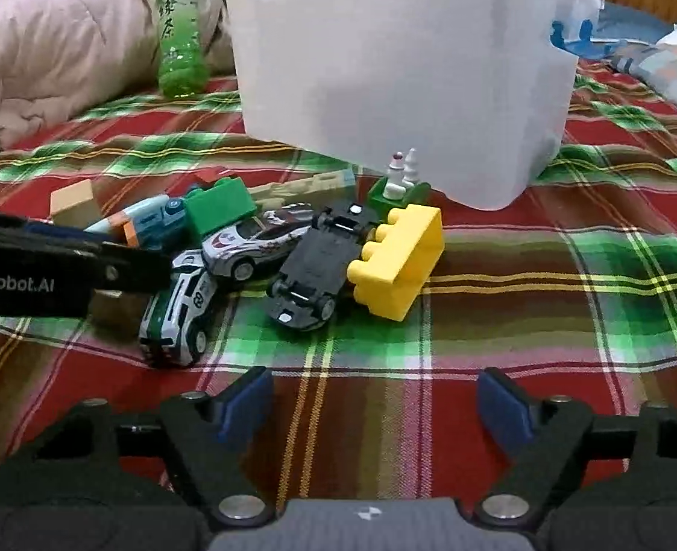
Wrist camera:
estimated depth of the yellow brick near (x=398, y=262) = 173 millimeters.
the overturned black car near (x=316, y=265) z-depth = 191 millimeters.
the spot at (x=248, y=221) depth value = 205 millimeters.
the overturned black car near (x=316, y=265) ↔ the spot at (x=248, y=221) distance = 41 millimeters.
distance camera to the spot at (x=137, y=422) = 83 millimeters.
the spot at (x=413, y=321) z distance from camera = 182 millimeters.
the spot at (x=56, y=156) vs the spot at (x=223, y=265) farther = The spot at (x=56, y=156).
